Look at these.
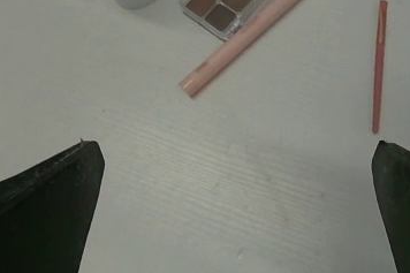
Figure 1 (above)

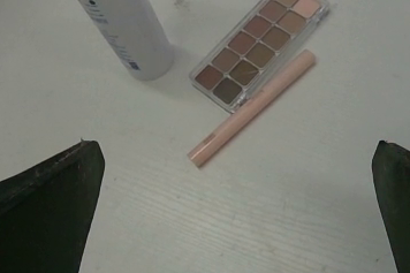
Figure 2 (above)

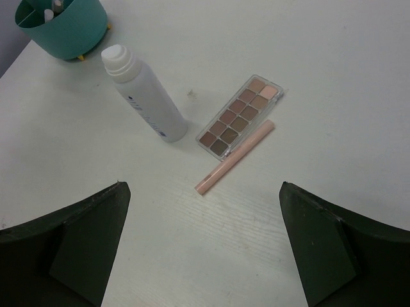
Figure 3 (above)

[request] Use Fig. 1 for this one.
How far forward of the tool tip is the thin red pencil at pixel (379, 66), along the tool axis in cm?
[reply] 14.2 centimeters
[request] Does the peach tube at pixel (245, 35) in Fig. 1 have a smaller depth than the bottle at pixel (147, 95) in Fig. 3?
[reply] no
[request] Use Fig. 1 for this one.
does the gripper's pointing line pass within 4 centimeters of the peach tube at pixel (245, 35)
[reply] no
